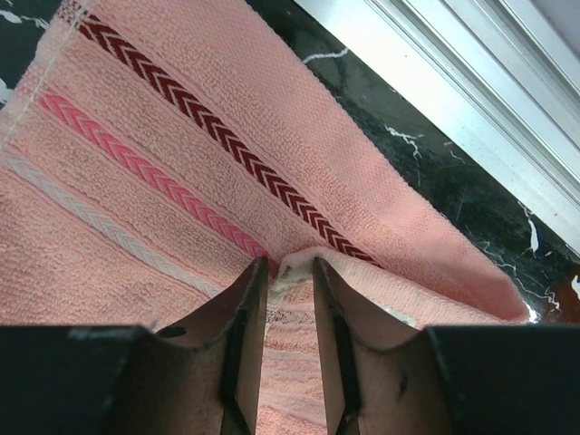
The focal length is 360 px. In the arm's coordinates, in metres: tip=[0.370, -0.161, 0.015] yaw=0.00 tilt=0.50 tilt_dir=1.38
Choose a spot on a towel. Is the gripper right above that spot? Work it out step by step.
Towel: pixel (176, 149)
Going straight down, the gripper lands at: (288, 263)
Offset right in the picture ≈ -0.041 m
Offset up in the picture ≈ 0.049 m
Picture right, in the arm's axes = (cos(yaw), sin(yaw)) = (cos(0.00), sin(0.00)) = (1.000, 0.000)
Picture up, in the arm's axes = (-sin(yaw), cos(yaw)) = (0.000, 1.000)
Move = offset right × picture right + offset up × picture up = -0.041 × (1.000, 0.000) + 0.049 × (0.000, 1.000) = (-0.041, 0.049) m
Goal = tip + move = (0.370, -0.161) + (-0.041, 0.049) = (0.329, -0.112) m
Distance to move = √((-0.041)² + 0.049²) = 0.064 m
Lined up (within 0.02 m)? 0.064 ≥ 0.02, so no
